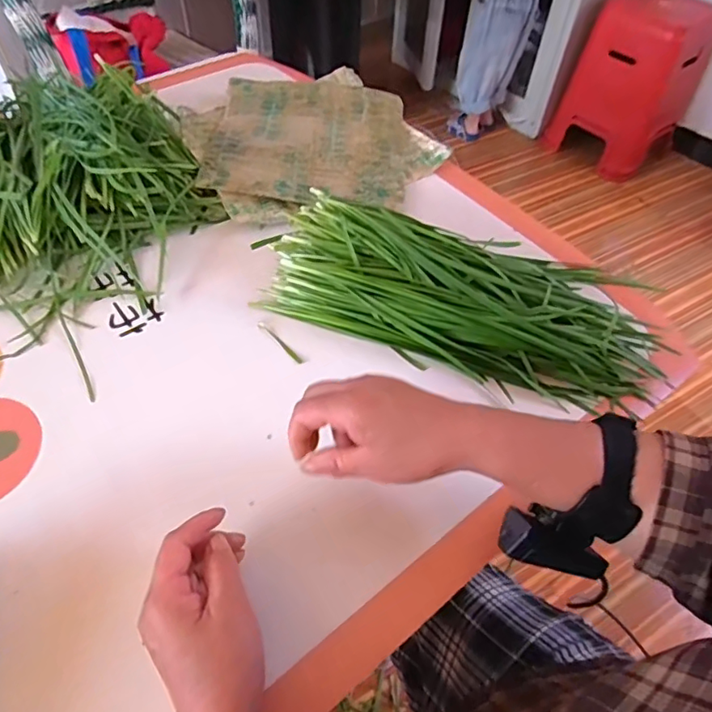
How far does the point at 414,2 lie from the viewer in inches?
83.05

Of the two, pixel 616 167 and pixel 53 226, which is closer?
pixel 53 226

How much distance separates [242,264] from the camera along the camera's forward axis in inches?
21.67

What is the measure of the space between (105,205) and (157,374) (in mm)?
194

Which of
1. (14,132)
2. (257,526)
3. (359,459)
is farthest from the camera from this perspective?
(14,132)

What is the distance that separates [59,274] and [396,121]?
0.459 m

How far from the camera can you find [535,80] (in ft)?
5.977

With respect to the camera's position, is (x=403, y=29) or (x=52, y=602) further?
(x=403, y=29)

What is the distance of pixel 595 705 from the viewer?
0.266 metres

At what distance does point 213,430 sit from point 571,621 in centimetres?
39.0

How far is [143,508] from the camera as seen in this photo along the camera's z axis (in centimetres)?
39.8

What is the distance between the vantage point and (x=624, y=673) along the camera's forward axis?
0.888 feet

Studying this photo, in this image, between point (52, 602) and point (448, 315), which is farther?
point (448, 315)

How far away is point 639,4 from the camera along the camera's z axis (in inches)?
62.86

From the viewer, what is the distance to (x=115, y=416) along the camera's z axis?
0.443 meters

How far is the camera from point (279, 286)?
1.684ft

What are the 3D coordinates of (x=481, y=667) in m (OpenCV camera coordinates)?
(0.117, 0.289, 0.495)

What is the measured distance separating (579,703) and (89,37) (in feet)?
5.206

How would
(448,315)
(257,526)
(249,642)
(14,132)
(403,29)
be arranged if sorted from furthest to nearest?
1. (403,29)
2. (14,132)
3. (448,315)
4. (257,526)
5. (249,642)

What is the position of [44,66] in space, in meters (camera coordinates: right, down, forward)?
(-0.707, -0.656, 1.210)

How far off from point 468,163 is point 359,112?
4.767ft

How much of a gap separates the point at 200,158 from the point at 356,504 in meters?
0.438

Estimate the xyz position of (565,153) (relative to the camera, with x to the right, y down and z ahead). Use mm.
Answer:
(731, -709, 1867)
